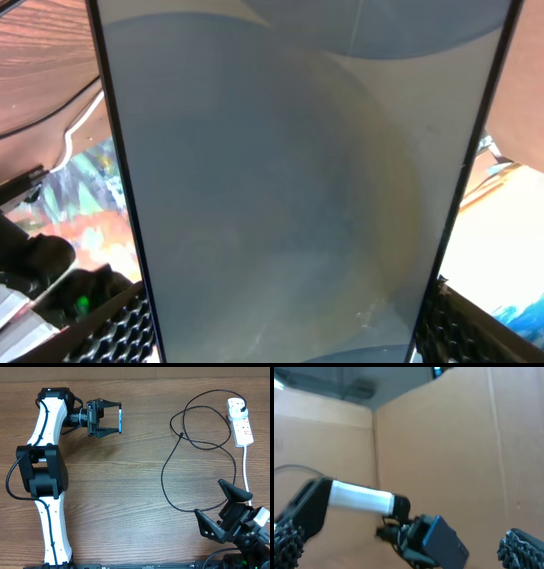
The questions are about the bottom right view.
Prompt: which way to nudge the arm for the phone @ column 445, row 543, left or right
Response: right

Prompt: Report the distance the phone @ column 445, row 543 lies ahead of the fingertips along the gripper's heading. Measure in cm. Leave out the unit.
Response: 25.2

